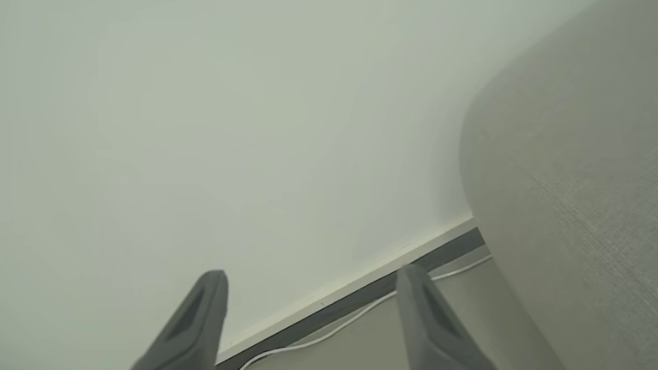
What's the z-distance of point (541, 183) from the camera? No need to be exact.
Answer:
about 317mm
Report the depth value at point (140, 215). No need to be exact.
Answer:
about 641mm
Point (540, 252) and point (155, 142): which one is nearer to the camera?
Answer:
point (540, 252)
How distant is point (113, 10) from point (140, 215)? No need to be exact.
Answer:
about 285mm
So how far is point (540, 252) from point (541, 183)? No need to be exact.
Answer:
about 50mm
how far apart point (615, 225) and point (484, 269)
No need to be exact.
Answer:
about 478mm
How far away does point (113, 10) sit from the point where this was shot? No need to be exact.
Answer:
about 507mm
